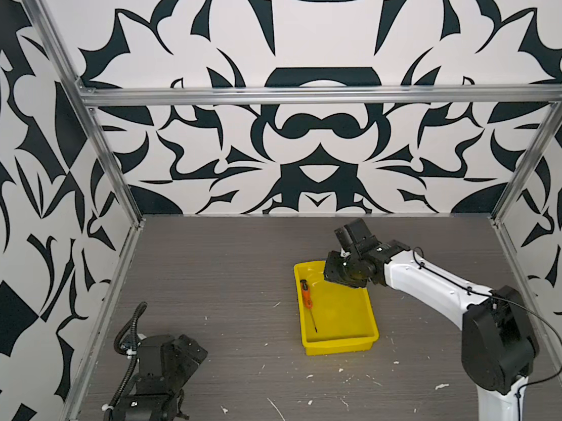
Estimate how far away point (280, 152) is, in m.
1.109
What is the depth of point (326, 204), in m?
1.255
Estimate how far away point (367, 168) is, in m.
1.150
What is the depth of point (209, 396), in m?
0.870
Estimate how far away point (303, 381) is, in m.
0.896
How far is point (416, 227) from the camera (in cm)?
123.9
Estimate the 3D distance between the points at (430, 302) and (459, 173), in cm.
69.8
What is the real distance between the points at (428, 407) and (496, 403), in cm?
31.6
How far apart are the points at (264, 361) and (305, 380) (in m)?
0.113
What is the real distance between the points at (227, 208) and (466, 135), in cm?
74.9
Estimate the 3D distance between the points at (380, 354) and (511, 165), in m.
0.700
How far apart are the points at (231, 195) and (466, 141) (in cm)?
71.7
